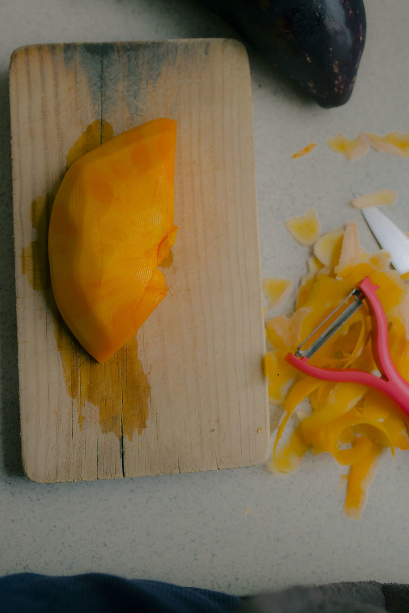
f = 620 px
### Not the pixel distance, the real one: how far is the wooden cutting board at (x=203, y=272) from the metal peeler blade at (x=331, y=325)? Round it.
The distance is about 8 centimeters.

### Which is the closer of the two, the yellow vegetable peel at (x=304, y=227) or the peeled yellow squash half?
The peeled yellow squash half, by the look of it.

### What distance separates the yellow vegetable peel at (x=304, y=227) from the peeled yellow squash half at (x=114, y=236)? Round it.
Roughly 12 centimeters.

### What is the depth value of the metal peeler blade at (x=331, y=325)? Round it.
It's about 35 centimeters away.

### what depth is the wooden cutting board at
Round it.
35 centimeters from the camera.

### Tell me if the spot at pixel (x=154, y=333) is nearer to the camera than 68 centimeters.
yes

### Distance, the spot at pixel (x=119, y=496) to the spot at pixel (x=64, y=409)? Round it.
About 6 centimeters, straight-line.

